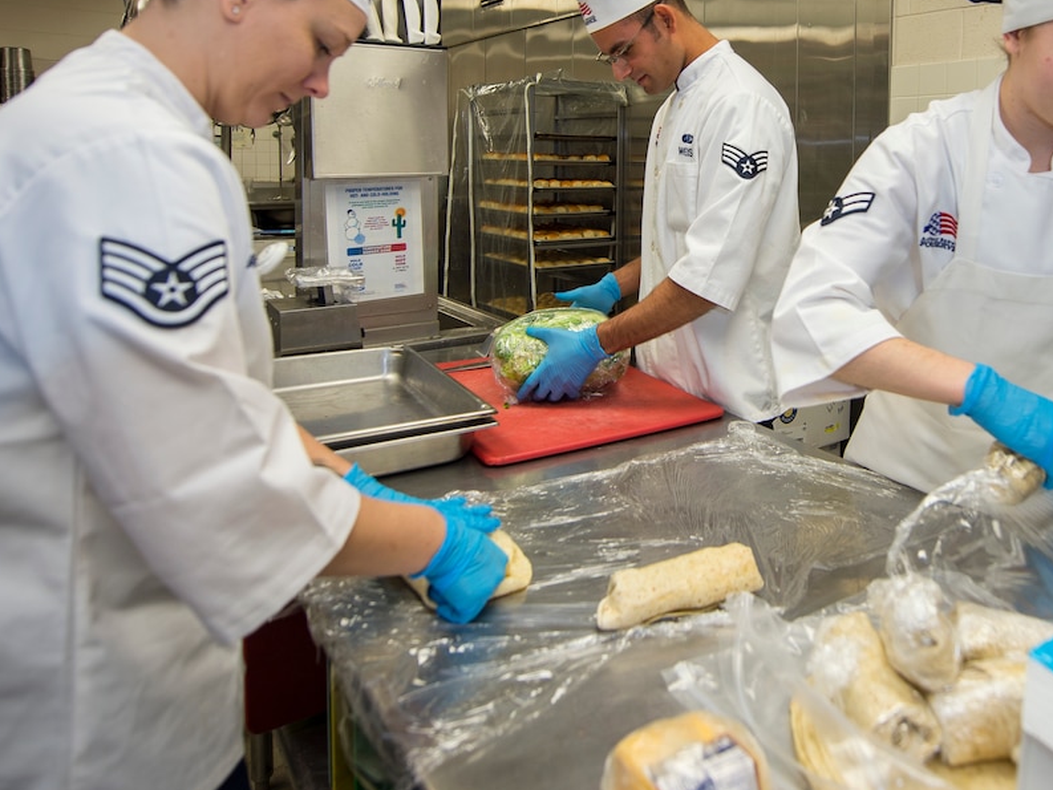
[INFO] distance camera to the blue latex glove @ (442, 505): 3.9 feet
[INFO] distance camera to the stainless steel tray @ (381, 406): 5.5 feet
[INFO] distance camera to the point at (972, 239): 4.6 feet
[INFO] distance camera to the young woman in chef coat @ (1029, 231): 4.5 feet
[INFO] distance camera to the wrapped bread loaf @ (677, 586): 3.4 feet
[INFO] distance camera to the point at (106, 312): 2.6 feet
